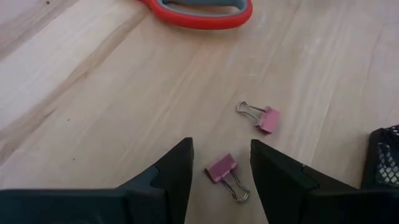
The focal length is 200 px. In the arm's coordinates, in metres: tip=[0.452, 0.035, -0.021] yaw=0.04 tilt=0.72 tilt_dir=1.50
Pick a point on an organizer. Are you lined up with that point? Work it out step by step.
Organizer: pixel (383, 156)
Where the gripper would land, going straight down: (220, 147)
Error right in the picture: about 0.086 m
Error up in the picture: about -0.005 m
Picture right, in the arm's axes = (cos(yaw), sin(yaw)) = (cos(0.04), sin(0.04)) = (0.999, 0.040)
Picture up, in the arm's axes = (-sin(yaw), cos(yaw)) = (-0.040, 0.999)
Move = error right * picture right + error up * picture up = 0.086 * (0.999, 0.040) + (-0.005) * (-0.040, 0.999) = (0.086, -0.002) m
New position = tip + move = (0.452, 0.035) + (0.086, -0.002) = (0.538, 0.033) m
Length of the move = sqrt(0.086^2 + (-0.002)^2) = 0.086 m
Lined up (within 0.02 m)? 0.086 >= 0.02, so no
